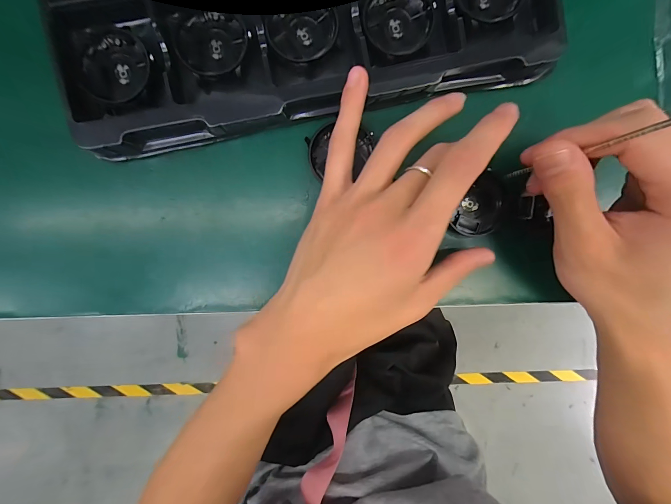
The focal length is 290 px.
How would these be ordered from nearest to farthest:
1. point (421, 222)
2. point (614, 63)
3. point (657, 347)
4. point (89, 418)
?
1. point (421, 222)
2. point (657, 347)
3. point (614, 63)
4. point (89, 418)

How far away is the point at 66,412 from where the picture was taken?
1015mm

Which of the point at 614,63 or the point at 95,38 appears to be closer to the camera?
the point at 95,38

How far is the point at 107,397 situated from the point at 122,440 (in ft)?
0.944

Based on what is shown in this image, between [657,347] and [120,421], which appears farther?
[120,421]

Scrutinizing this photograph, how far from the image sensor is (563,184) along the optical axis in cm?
14.7

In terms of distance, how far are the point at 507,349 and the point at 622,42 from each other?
3.393 feet

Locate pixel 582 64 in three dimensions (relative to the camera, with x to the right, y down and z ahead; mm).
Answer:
(169, -128, 202)

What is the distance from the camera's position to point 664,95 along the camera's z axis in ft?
0.668

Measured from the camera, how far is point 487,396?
1.062 metres

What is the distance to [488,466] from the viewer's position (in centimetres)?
108.6

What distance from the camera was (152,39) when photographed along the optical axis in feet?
0.584

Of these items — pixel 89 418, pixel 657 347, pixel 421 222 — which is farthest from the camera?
pixel 89 418

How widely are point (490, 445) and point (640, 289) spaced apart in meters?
1.224

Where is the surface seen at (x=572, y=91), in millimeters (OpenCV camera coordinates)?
(164, -110, 203)

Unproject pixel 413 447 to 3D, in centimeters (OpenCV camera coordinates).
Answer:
(9.6, 23.9, 36.2)

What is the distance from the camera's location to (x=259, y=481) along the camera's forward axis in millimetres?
354

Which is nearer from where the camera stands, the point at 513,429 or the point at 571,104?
the point at 571,104

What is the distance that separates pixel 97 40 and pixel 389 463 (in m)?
0.463

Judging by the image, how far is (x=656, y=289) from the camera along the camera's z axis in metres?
0.148

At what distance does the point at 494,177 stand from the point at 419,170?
3.07 inches

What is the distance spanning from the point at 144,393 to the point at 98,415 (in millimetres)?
190

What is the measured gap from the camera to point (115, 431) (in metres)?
1.152
